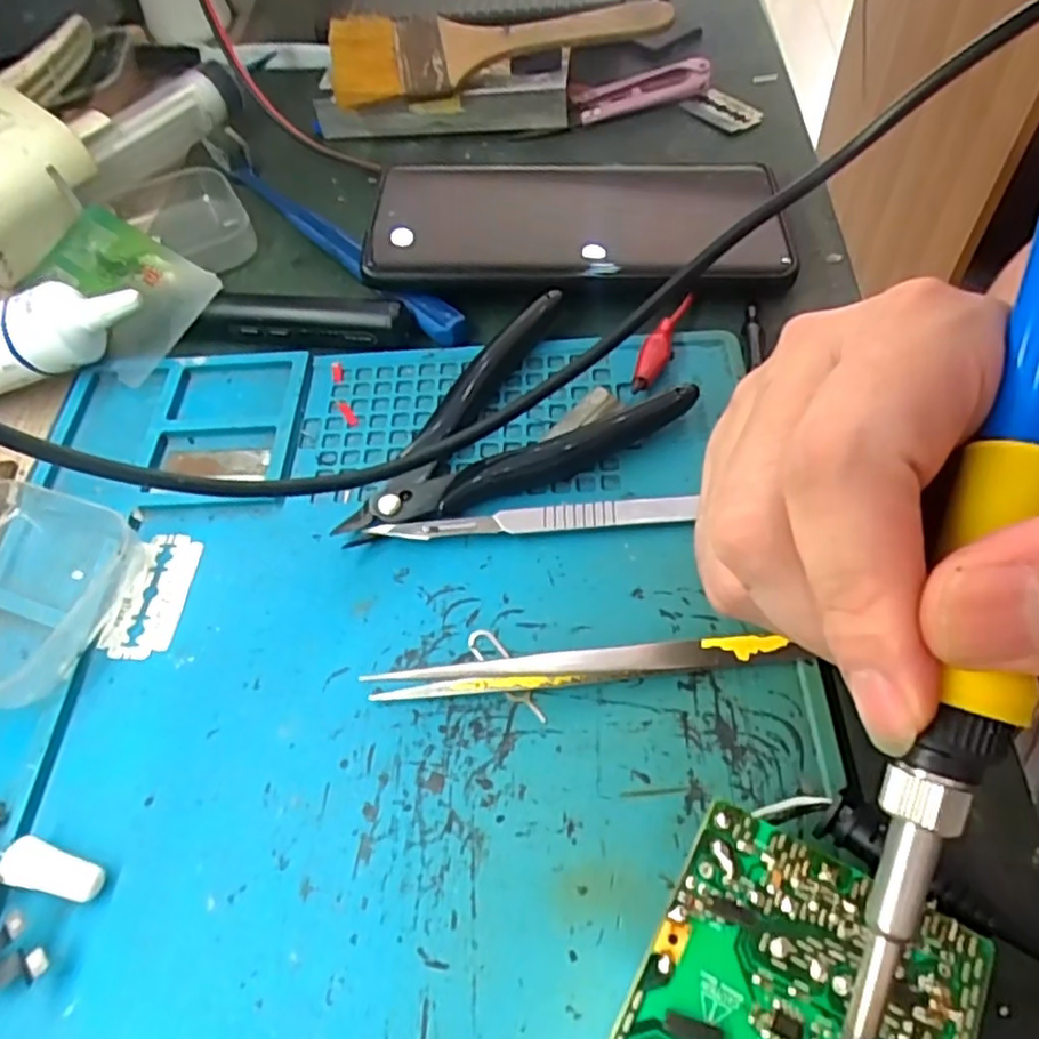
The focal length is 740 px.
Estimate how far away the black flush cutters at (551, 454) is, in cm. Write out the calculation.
Edges: (332, 533), (698, 390)
Physical size across the line of sight ≈ 13.0 cm
Apparent size = √((698 − 332)² + (533 − 390)²) = 393 px
Depth = focal length × physical size ÷ apparent size = 740 × 13.0 ÷ 393 = 24.5 cm
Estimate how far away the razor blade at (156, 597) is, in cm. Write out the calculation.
Edges: (186, 534), (125, 660)
Physical size across the line of sight ≈ 4.3 cm
Apparent size = √((186 − 125)² + (660 − 534)²) = 140 px
Depth = focal length × physical size ÷ apparent size = 740 × 4.3 ÷ 140 = 22.7 cm
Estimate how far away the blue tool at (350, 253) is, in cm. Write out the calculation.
Edges: (246, 167), (464, 341)
Physical size across the line of sight ≈ 11.9 cm
Apparent size = √((464 − 246)² + (341 − 167)²) = 279 px
Depth = focal length × physical size ÷ apparent size = 740 × 11.9 ÷ 279 = 31.6 cm
